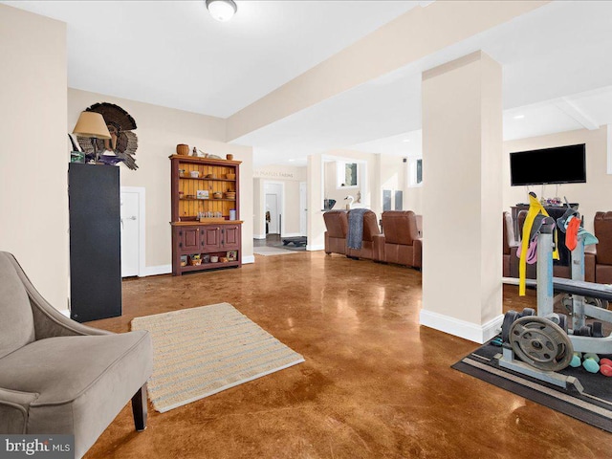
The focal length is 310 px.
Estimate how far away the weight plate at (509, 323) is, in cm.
202.9
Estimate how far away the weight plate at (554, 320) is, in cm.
192.0
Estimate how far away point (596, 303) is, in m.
2.555
